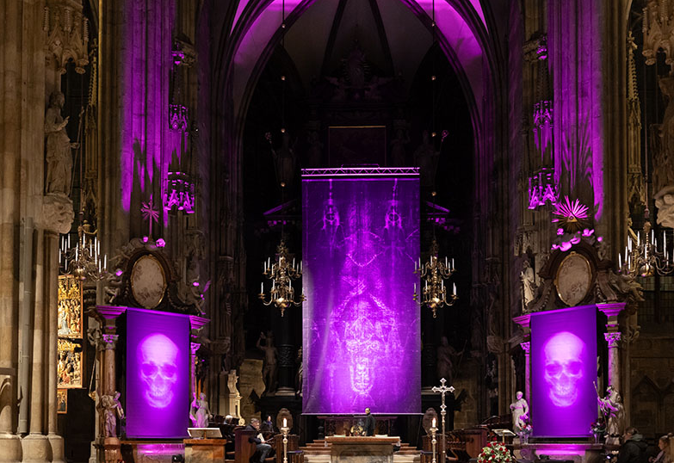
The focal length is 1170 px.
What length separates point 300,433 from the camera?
4041 cm

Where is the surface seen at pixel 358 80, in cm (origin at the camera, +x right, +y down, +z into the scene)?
(81, -567, 4400)

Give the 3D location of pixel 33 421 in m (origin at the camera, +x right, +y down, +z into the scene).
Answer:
(-3.75, 2.34, 14.49)

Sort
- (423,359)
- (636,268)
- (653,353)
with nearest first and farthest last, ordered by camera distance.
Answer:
(636,268) → (653,353) → (423,359)

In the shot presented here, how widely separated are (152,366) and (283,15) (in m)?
16.2

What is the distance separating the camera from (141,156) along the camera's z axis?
25313 millimetres

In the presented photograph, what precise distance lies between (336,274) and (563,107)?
13045 mm

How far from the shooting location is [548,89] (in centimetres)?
2708

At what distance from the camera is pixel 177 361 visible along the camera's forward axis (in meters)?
25.8

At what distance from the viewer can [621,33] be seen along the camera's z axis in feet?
80.7

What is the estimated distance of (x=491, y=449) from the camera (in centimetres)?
1585

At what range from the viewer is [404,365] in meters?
36.2

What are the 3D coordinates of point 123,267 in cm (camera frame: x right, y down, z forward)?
(-437, 73, 2403)

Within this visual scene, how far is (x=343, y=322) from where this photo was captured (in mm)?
36750

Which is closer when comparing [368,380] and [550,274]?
[550,274]

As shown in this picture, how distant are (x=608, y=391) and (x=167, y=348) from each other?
9.35 metres

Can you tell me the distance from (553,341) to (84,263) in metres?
9.85

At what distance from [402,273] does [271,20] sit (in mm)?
10741

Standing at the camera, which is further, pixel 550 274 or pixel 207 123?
pixel 207 123

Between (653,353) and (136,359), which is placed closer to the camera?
(136,359)

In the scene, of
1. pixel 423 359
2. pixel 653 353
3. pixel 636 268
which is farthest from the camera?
pixel 423 359

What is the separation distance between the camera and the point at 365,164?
135 ft

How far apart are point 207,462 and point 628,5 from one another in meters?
13.2
